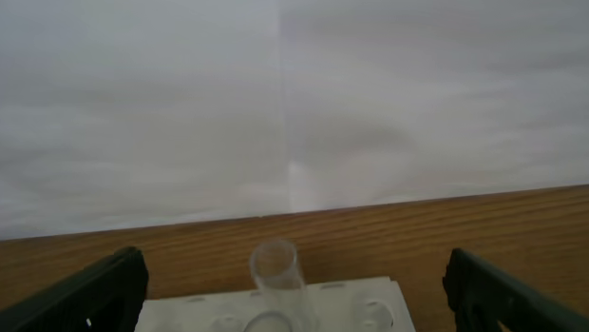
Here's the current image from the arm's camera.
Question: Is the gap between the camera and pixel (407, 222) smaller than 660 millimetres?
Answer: yes

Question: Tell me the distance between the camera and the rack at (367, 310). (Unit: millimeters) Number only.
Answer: 133

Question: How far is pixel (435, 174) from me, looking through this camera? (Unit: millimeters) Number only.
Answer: 297

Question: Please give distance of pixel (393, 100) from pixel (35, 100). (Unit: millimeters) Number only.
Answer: 276

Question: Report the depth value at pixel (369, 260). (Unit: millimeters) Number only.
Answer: 259

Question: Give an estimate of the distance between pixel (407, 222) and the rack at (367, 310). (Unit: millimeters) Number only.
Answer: 172

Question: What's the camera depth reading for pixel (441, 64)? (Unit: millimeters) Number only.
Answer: 241

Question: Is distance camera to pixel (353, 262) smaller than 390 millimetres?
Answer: yes

